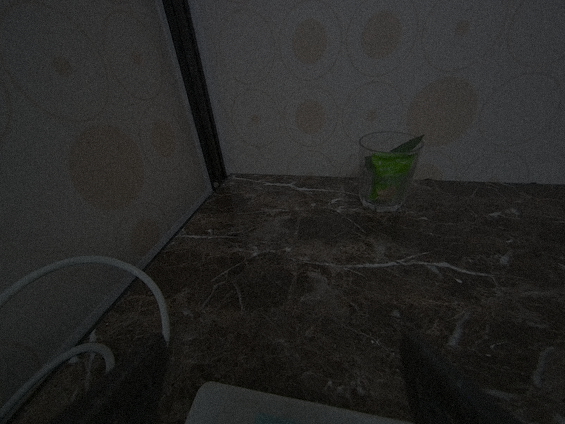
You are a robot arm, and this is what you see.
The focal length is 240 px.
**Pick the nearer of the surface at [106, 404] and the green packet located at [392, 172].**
The surface at [106, 404].

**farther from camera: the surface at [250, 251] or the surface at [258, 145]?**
The surface at [258, 145].

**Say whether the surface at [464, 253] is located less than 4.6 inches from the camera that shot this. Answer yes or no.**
No.

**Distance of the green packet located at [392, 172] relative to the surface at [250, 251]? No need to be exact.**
8 inches.

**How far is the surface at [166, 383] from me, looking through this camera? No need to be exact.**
8 inches.

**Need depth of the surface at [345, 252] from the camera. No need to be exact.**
12 inches.

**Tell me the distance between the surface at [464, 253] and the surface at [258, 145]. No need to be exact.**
16 inches.

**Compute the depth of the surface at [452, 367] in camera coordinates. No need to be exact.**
3 inches.

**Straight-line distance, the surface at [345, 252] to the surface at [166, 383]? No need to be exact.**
9 inches.

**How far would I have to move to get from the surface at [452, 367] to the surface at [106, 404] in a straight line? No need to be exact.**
4 inches.

